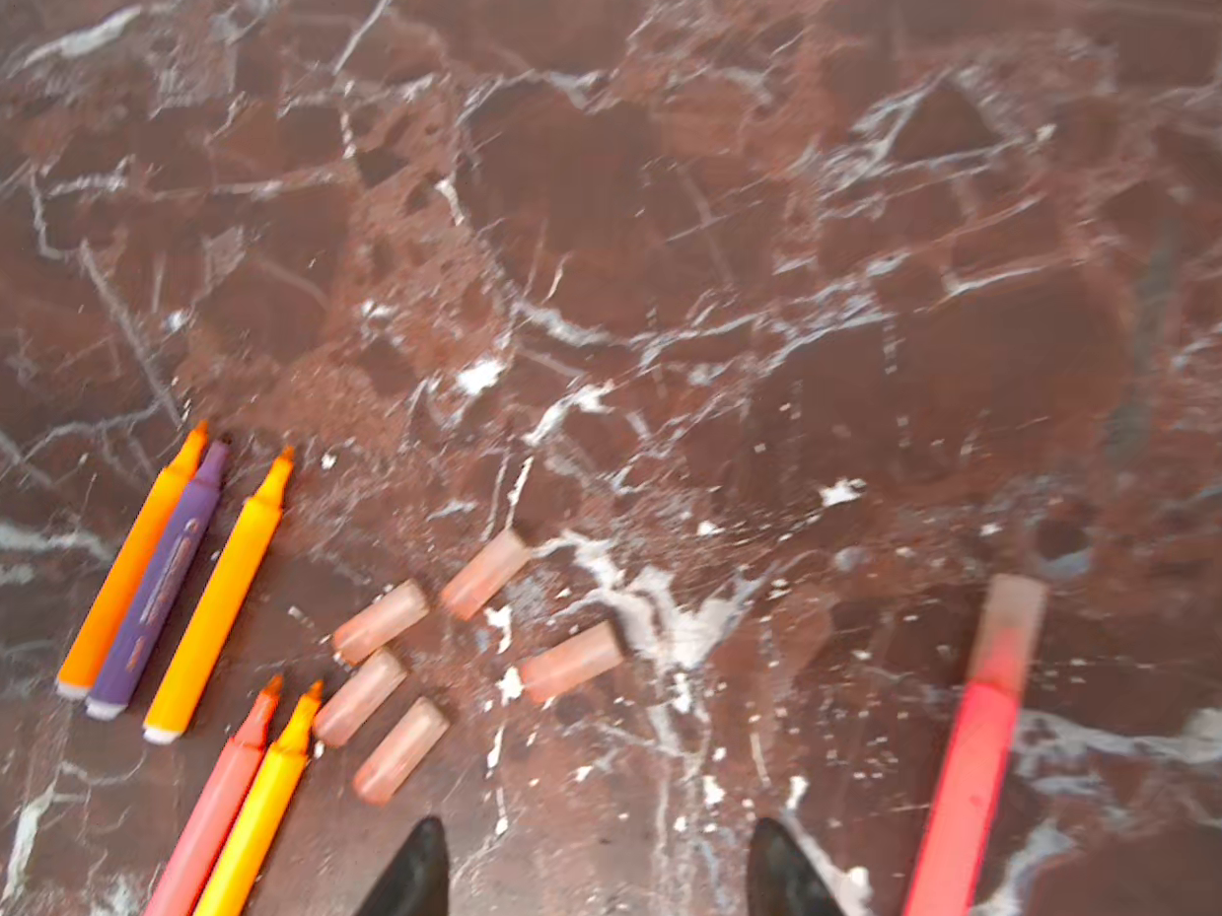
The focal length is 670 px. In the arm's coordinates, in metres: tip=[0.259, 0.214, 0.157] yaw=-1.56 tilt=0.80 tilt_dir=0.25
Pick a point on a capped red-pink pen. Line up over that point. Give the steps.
Capped red-pink pen: pixel (970, 794)
Going straight down, the gripper lands at: (687, 754)
Gap right in the image ~ 0.088 m
Gap up in the image ~ -0.009 m
Image right, in the arm's axes = (cos(yaw), sin(yaw)) = (cos(-1.56), sin(-1.56)) = (0.011, -1.000)
Image up, in the arm's axes = (-sin(yaw), cos(yaw)) = (1.000, 0.011)
Move = gap right * image right + gap up * image up = 0.088 * (0.011, -1.000) + (-0.009) * (1.000, 0.011) = (-0.008, -0.088) m
New position = tip + move = (0.259, 0.214) + (-0.008, -0.088) = (0.251, 0.126) m
Distance to move = sqrt((-0.008)**2 + (-0.088)**2) = 0.088 m
Lined up before the move (within 0.02 m)? 0.088 >= 0.02, so no
